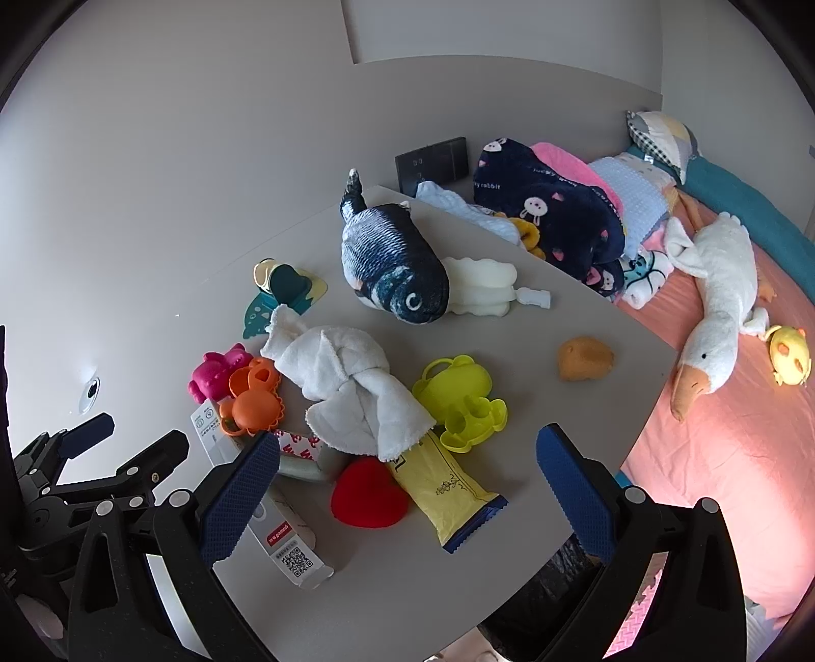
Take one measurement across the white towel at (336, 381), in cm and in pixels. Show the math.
Physical size ≈ 5.9 cm
Edge pixels: (312, 400), (382, 349)
Apparent size = √((382 − 312)² + (400 − 349)²) = 87 px
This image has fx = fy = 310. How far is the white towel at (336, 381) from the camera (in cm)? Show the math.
Depth = focal length × physical size / apparent size = 310 × 5.9 / 87 = 21.0 cm
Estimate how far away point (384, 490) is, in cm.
17.6
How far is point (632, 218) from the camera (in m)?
0.56
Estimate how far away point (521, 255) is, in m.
0.32
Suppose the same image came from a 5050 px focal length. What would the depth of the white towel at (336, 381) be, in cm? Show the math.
Depth = focal length × physical size / apparent size = 5050 × 5.9 / 87 = 342.5 cm
